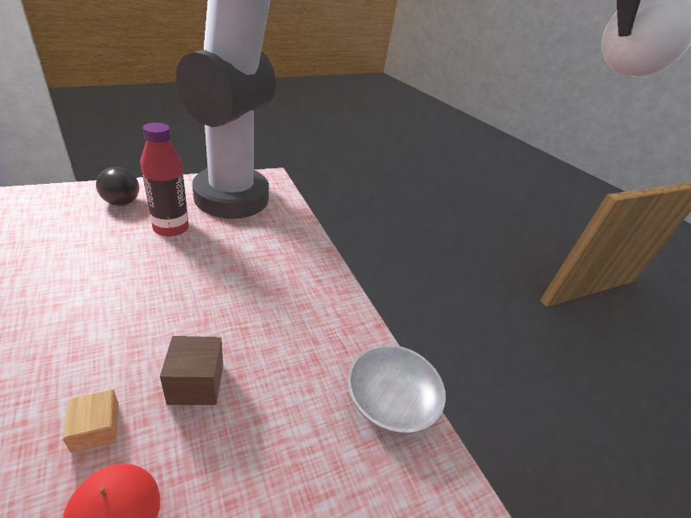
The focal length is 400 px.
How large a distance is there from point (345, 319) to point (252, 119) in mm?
318

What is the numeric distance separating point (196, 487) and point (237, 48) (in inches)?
18.66

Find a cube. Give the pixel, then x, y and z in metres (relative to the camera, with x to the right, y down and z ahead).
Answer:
[193, 370], at (-0.138, 0.101, 0.366)

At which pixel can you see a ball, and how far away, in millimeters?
[649,38], 327 millimeters

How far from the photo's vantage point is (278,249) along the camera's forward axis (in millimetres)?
590

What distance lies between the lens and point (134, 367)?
411 mm

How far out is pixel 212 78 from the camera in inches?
19.86

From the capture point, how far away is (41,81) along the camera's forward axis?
5.403ft

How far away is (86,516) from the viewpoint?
0.264 meters

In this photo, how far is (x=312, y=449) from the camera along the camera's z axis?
373 millimetres

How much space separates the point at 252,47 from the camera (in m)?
0.504

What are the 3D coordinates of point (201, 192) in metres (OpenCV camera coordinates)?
(-0.218, -0.100, 0.614)

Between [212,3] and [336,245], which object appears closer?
[212,3]

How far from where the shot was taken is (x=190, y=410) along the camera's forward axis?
0.385 m

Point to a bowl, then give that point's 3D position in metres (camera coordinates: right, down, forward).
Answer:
(396, 388), at (0.054, 0.139, 0.432)

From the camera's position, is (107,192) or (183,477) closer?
(183,477)

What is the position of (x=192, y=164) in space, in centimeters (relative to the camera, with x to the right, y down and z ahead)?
(-96.7, -59.6, 255.4)

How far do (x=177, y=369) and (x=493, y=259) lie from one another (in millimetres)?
2111

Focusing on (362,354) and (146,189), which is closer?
(362,354)

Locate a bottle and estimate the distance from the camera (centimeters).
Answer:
(163, 181), 52.3 centimeters

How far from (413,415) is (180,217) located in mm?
403
